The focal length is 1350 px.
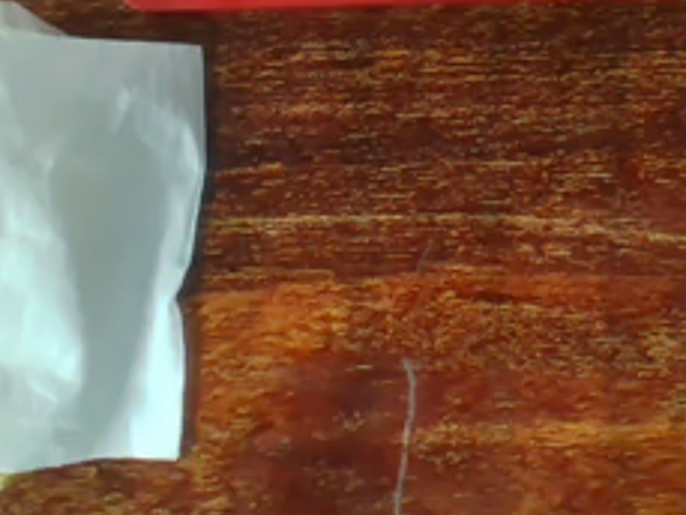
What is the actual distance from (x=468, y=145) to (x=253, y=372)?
9.6 centimetres

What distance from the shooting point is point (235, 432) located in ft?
1.400

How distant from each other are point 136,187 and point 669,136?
6.32 inches

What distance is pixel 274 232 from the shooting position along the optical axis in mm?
420

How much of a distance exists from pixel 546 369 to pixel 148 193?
0.131 meters

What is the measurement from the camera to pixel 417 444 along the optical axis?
0.422 metres

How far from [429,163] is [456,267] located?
0.033m

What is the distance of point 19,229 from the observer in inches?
14.93

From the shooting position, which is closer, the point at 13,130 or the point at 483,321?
the point at 13,130

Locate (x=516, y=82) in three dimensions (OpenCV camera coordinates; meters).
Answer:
(0.053, -0.054, 0.410)

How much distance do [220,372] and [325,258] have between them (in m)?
0.047

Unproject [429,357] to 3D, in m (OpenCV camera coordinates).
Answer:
(0.027, 0.031, 0.419)

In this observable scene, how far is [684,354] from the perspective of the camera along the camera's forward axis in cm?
41.2

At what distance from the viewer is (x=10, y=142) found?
14.65 inches

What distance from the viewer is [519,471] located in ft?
1.378

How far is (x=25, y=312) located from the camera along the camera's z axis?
1.278 ft

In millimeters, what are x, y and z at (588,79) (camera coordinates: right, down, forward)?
(75, -55, 407)

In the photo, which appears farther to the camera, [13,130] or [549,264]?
[549,264]

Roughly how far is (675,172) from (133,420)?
181 millimetres

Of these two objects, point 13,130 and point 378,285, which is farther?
point 378,285

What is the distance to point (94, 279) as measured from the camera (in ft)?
1.301
